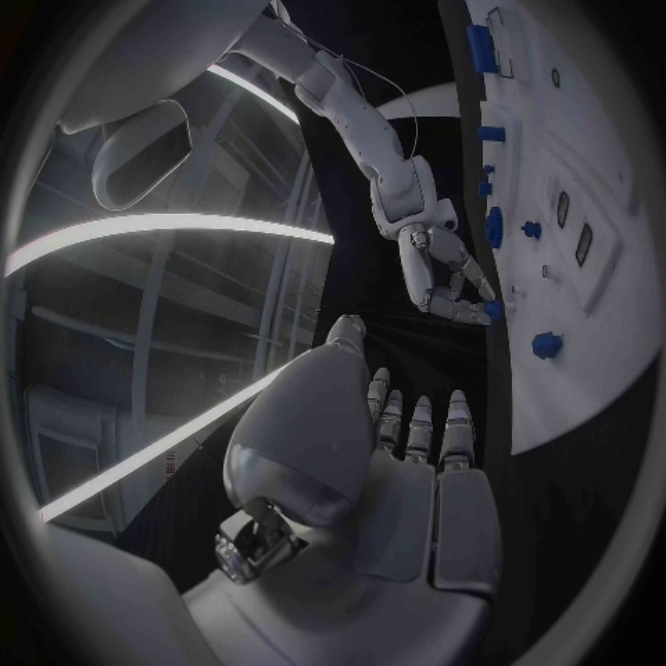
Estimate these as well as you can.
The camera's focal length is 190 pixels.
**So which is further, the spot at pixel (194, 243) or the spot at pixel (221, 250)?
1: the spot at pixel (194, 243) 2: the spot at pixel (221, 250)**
2: the spot at pixel (221, 250)

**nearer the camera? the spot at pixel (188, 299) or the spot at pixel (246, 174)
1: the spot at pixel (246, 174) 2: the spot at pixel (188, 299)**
2: the spot at pixel (188, 299)

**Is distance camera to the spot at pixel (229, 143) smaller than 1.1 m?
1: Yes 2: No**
2: No

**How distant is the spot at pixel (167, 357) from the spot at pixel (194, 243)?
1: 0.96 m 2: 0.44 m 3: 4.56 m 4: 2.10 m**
1: 0.96 m

